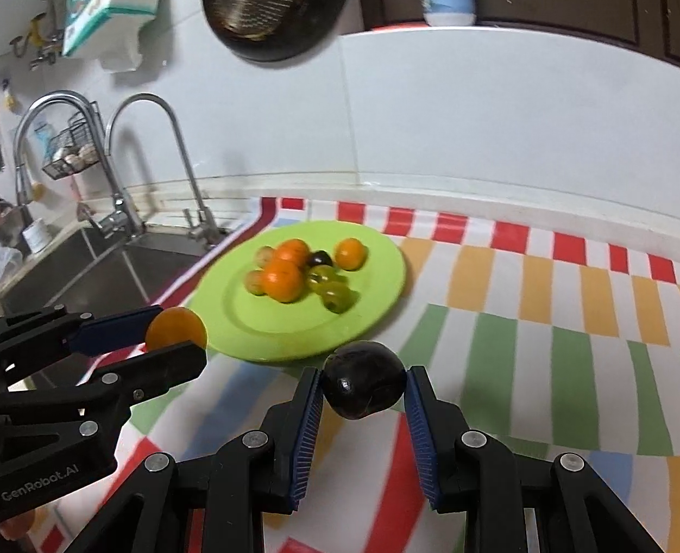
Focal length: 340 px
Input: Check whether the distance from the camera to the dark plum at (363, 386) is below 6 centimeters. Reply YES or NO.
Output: NO
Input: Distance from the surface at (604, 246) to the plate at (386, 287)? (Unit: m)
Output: 0.269 meters
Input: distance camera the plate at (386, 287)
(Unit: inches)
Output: 11.7 inches
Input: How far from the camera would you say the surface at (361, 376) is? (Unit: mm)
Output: 108 millimeters
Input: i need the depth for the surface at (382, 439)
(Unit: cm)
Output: 19.8 centimeters
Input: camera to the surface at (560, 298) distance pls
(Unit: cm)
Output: 26.8 centimeters
